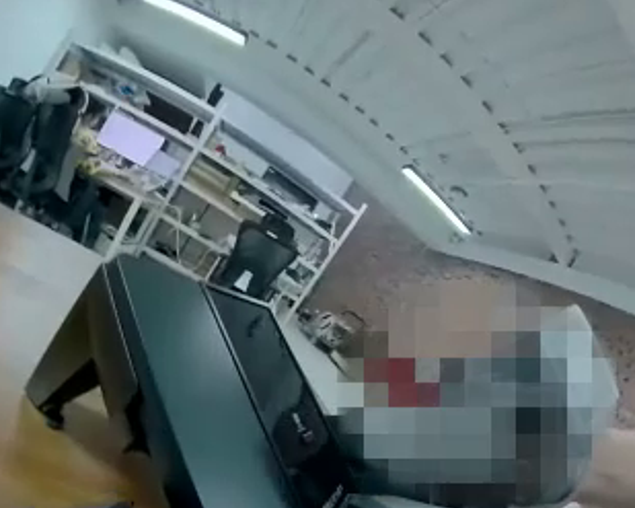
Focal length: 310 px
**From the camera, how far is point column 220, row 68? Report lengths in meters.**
Seen from the camera, point column 220, row 68 lies at a depth of 3.602 meters.

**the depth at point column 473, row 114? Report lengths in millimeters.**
The distance between the lens and point column 473, row 114 is 2563 millimeters.

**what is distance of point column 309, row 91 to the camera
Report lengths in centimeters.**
Along the camera's viewing axis, point column 309, row 91 is 370.3 centimeters out.

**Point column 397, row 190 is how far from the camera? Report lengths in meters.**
The z-distance from the camera to point column 397, row 190 is 4.515 meters.

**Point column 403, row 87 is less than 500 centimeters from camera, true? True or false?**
true

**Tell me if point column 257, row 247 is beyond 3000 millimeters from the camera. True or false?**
false

